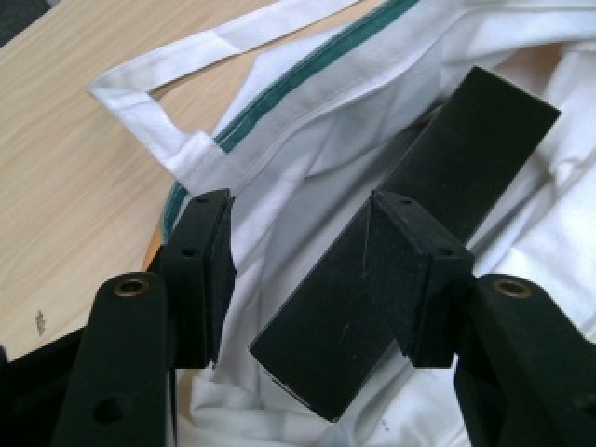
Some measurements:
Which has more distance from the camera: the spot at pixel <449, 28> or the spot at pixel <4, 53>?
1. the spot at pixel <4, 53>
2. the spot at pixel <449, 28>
1
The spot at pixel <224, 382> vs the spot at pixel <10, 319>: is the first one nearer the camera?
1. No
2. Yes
2
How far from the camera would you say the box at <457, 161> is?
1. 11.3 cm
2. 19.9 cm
2
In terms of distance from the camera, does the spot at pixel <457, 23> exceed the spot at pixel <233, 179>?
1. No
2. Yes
2
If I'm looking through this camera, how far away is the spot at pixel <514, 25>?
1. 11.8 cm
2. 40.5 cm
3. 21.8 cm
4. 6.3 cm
3
